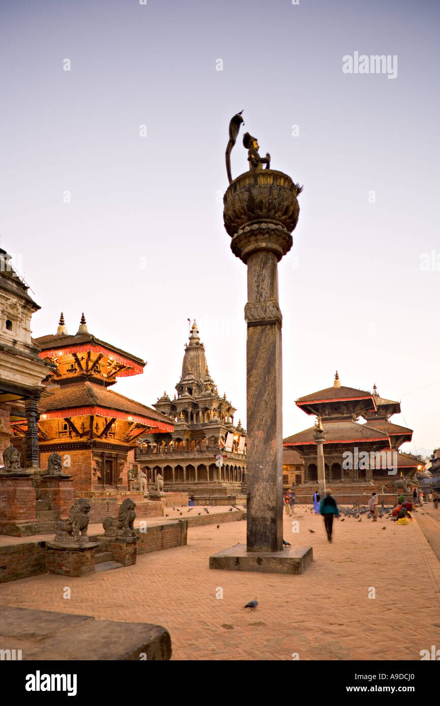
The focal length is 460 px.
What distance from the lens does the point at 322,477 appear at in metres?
29.6

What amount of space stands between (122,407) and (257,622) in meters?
21.5

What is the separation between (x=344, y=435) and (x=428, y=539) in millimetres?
24246

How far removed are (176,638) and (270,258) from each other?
23.2 feet

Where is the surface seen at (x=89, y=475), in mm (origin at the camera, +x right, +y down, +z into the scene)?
(-7036, 6598, 24703)

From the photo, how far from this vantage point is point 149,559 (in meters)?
10.9

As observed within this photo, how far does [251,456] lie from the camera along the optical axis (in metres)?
9.05

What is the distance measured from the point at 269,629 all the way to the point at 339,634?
0.76 meters

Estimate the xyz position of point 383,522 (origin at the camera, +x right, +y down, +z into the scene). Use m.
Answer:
(7.40, 7.69, 20.80)

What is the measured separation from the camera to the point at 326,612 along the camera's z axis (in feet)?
19.1

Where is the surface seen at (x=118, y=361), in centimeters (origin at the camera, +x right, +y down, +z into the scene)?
(-638, 52, 2877)

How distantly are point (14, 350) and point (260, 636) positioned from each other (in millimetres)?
14262

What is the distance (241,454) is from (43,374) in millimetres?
42353

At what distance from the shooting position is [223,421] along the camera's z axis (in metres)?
62.5

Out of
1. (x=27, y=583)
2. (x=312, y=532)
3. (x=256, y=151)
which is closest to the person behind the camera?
(x=27, y=583)

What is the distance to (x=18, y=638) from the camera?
8.98 ft

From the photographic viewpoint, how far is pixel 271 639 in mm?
4820

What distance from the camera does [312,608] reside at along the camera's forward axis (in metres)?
5.99

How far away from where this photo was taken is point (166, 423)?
28938 mm

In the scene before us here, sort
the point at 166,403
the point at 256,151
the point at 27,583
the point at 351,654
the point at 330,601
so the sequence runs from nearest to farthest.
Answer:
the point at 351,654 → the point at 330,601 → the point at 27,583 → the point at 256,151 → the point at 166,403

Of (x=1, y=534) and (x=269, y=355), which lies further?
(x=1, y=534)

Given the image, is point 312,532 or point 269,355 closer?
point 269,355

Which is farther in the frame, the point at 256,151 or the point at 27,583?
the point at 256,151
